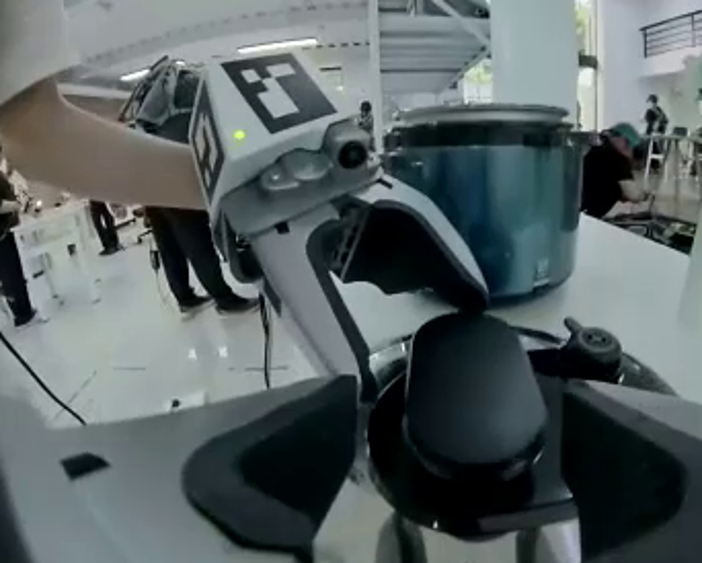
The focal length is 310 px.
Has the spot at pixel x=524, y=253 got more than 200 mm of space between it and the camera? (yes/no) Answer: Yes.
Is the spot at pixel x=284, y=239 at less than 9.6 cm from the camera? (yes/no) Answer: No.
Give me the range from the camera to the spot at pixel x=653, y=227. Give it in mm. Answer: About 1321 mm.
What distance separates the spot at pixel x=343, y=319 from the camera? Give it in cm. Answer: About 15 cm.
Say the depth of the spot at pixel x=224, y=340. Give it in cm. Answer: About 192 cm.
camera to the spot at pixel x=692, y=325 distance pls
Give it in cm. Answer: About 20 cm.
